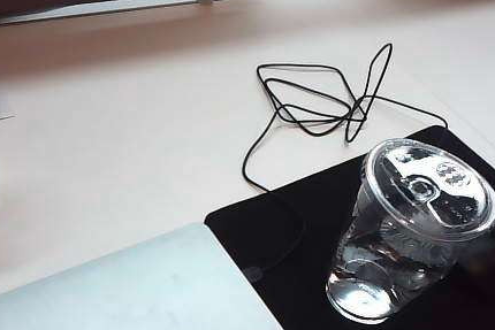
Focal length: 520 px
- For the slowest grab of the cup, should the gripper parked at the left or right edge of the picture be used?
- Left
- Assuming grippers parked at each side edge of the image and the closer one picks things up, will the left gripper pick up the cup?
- No
